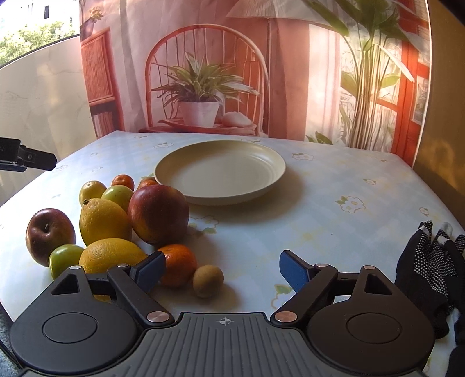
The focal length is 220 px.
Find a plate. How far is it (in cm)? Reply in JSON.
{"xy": [215, 172], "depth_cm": 34.5}
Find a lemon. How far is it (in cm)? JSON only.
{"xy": [107, 253], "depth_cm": 14.6}
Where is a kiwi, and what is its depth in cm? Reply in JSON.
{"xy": [209, 278], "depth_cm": 16.4}
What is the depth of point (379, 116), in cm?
45.9
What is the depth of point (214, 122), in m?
0.634
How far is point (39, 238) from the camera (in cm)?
15.9
